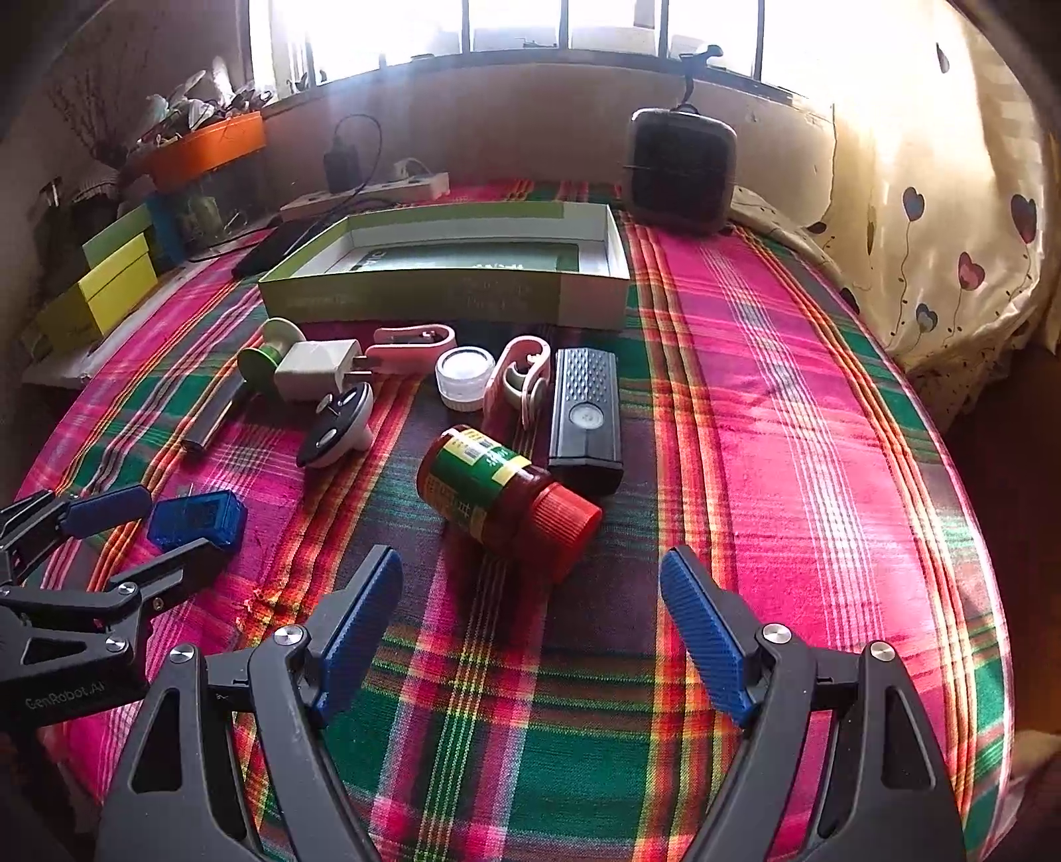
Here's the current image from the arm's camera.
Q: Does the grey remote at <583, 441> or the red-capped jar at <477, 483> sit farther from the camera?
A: The grey remote.
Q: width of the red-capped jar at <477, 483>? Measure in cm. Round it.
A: 3 centimeters.
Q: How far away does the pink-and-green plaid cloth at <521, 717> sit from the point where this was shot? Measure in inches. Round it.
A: 4 inches.
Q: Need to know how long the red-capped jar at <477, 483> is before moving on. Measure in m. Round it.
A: 0.06 meters.
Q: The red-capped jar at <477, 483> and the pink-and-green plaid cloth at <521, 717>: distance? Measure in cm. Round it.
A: 7 centimeters.
